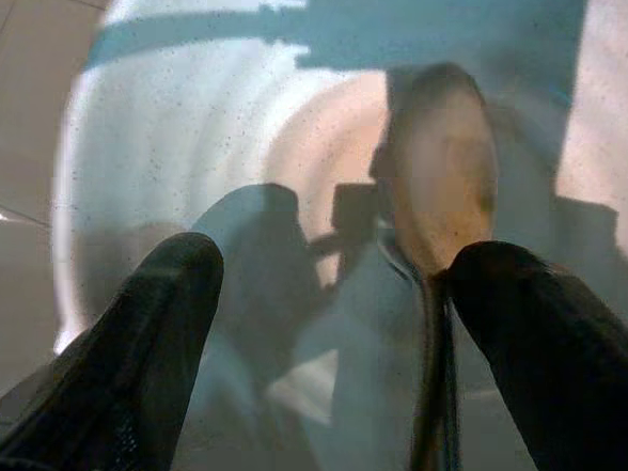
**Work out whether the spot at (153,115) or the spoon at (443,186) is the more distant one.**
The spot at (153,115)

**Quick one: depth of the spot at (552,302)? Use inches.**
2.8 in

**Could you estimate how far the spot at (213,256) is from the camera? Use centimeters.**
8.5 cm

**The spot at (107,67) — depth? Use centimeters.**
11.8 cm

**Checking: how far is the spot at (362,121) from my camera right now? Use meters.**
0.133 m

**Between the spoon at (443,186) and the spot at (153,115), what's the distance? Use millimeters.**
87 mm

